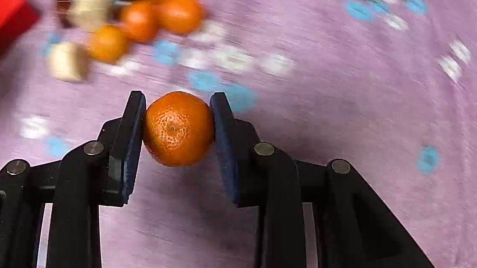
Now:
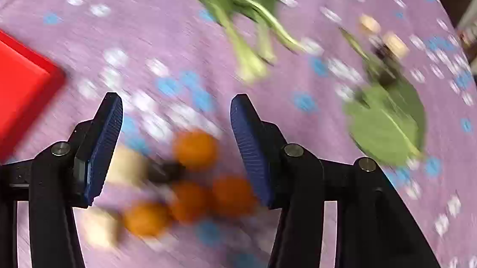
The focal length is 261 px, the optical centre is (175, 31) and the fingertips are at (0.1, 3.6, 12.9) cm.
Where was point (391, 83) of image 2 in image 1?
out of view
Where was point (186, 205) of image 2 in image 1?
[143, 26]
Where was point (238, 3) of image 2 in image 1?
out of view
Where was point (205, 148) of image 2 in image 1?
out of view
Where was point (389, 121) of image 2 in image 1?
out of view
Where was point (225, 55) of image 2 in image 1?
out of view
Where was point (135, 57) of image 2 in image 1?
out of view
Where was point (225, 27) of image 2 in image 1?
out of view
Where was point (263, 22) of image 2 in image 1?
out of view
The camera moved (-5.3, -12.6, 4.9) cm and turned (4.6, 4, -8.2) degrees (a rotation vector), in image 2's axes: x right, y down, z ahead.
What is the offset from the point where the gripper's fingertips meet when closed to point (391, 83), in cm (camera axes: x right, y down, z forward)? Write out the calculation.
Same point in image 1: out of view, so can't triangulate
Estimated depth: about 21.7 cm
Right of the camera: about 24.8 cm
Down from the camera: about 6.0 cm
From the fingertips = (right, down, depth) - fingertips = (24.8, 6.0, 21.7) - (0.1, 3.6, 12.9) = (24.7, 2.4, 8.8) cm
Between the fingers? no
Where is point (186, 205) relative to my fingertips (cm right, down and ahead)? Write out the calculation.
Same point in image 1: (143, 26)
Lens distortion: too large to triangulate
Estimated depth: about 15.5 cm
Right of the camera: about 0.8 cm
Down from the camera: about 12.3 cm
From the fingertips = (right, down, depth) - fingertips = (0.8, 12.3, 15.5) - (0.1, 3.6, 12.9) = (0.7, 8.7, 2.6) cm
Between the fingers? no
